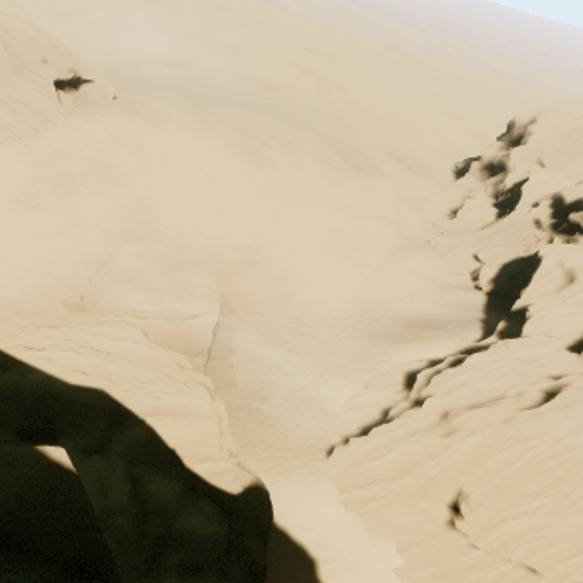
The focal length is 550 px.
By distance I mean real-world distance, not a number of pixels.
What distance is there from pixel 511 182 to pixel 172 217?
44814mm

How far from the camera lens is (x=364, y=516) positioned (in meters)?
29.6

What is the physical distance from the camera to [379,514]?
29511 millimetres

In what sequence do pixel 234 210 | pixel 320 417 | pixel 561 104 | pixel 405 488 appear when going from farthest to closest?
pixel 561 104 → pixel 234 210 → pixel 320 417 → pixel 405 488

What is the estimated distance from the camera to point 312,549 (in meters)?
28.2

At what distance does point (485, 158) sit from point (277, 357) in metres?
57.4

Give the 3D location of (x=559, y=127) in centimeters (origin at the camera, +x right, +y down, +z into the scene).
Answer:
(3240, -1953, 7226)

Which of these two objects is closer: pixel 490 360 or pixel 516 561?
pixel 516 561

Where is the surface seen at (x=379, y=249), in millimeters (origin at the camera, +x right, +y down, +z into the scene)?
(8470, -3801, 55455)

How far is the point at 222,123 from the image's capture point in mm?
59671

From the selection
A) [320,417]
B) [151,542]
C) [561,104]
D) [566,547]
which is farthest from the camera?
[561,104]

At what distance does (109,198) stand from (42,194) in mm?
4811

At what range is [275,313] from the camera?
1663 inches

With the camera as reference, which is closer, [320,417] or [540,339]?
[320,417]

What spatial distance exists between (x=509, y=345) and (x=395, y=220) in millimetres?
28564

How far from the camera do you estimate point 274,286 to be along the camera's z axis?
1736 inches

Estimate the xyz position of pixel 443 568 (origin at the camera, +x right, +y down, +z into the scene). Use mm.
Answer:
(7895, 14431, 27822)

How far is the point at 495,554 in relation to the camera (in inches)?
1052

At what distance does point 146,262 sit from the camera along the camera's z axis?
34.6 m

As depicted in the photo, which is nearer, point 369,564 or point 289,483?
point 369,564

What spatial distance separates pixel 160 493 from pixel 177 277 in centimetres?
1959

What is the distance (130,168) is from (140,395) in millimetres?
31353

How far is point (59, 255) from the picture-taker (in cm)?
3744
